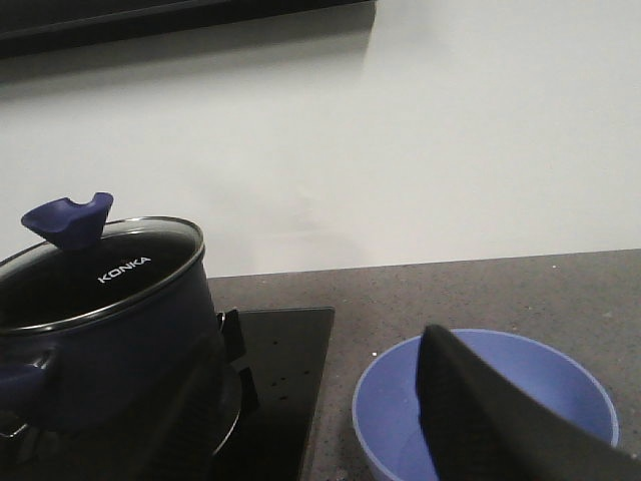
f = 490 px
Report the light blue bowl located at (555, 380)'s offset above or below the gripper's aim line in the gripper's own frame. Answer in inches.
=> 5.3 in down
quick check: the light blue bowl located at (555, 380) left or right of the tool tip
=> right
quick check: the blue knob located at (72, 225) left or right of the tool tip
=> left
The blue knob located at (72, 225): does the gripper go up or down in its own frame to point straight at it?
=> down
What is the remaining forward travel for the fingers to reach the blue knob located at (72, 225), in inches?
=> 8.6 in
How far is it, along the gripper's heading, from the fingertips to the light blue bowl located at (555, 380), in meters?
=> 0.168 m
